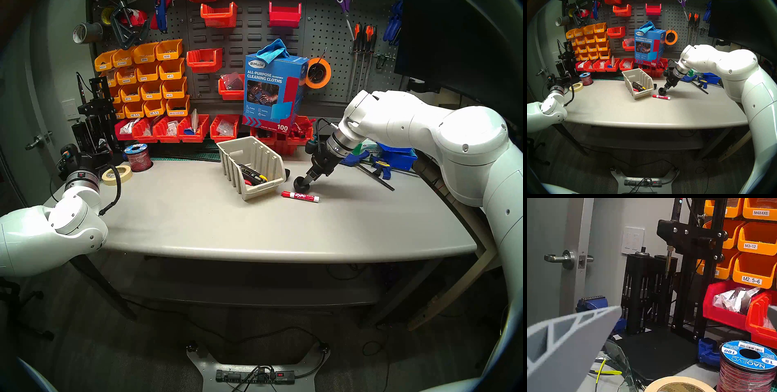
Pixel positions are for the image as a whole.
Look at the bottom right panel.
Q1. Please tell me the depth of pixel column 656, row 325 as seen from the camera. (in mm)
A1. 592 millimeters

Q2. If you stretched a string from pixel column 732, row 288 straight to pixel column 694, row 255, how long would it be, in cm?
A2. 12.1 centimeters

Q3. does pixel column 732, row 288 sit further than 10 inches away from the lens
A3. Yep

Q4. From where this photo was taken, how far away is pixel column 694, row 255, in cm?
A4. 46.0 centimeters

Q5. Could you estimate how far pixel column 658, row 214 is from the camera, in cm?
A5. 83.9 centimeters

